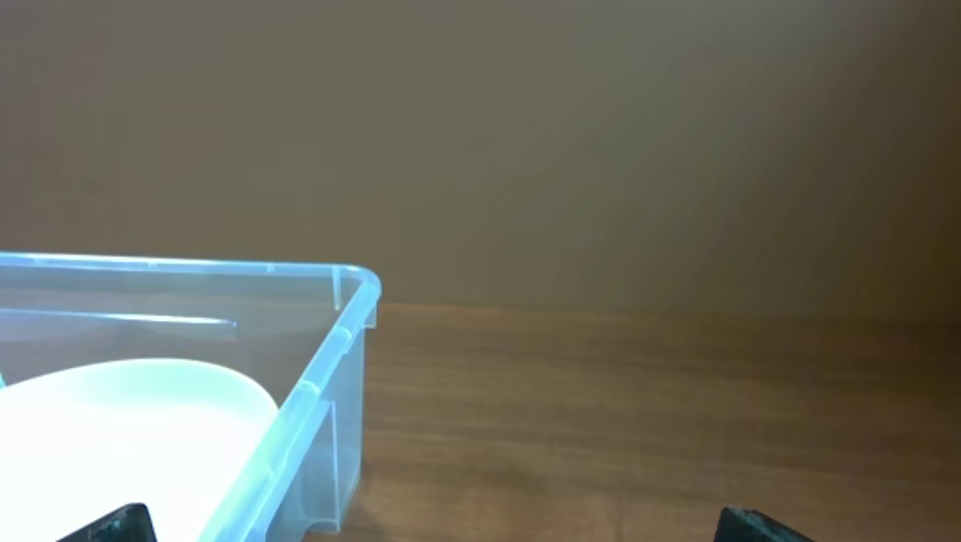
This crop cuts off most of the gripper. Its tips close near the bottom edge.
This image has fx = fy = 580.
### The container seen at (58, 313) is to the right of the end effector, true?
no

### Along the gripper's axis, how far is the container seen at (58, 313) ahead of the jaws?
roughly 27.9 centimeters

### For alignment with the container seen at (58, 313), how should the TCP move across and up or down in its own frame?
26.4 centimeters to the left / 8.4 centimeters down

